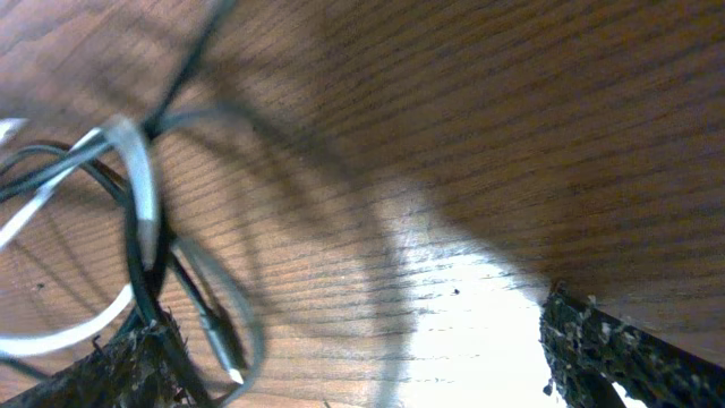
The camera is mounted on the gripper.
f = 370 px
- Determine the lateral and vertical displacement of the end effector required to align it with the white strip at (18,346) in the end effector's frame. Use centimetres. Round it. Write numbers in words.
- left by twenty-four centimetres and down by thirteen centimetres
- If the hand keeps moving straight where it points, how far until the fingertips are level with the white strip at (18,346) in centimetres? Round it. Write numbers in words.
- twelve centimetres
